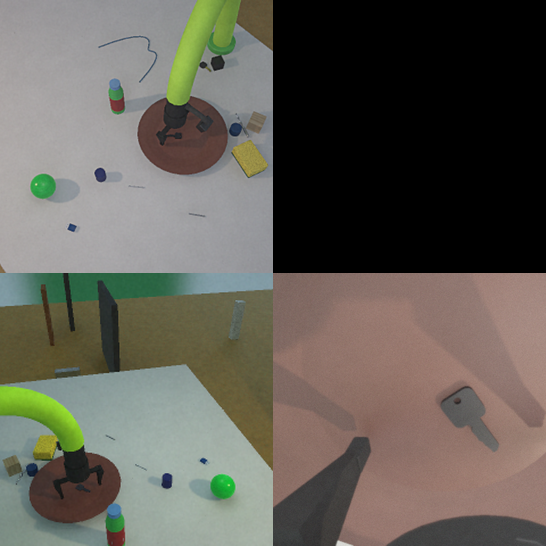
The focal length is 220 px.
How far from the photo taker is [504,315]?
93 millimetres

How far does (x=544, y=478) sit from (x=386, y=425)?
0.105 meters

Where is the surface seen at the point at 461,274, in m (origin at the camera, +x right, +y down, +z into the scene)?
(0.022, -0.056, 0.089)

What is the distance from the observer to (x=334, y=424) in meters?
0.133

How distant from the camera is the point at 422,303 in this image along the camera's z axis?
96mm

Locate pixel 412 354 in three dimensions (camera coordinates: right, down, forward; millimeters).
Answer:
(2, -27, 108)

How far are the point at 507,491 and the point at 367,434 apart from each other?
9.9 cm

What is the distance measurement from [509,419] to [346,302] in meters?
0.099

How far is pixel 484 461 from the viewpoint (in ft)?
0.439

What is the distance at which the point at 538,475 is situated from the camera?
0.430 ft

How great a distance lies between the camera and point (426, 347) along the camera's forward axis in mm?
105

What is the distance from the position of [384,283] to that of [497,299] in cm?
4.8

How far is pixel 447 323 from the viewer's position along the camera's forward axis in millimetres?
99

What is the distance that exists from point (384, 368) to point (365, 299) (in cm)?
3.1

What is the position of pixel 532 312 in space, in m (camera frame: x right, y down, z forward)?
(0.054, -0.043, 0.091)

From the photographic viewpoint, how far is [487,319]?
0.313 feet

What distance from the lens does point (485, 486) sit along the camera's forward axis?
0.144 m
